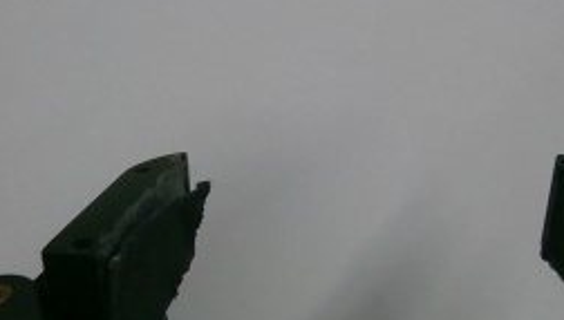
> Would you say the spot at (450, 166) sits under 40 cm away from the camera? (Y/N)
Y
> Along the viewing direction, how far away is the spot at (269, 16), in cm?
23.5 cm
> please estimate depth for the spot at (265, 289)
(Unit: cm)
15.6 cm
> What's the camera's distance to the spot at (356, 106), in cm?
20.5 cm
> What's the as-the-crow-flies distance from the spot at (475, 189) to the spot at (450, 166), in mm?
13 mm
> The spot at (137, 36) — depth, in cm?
22.2 cm
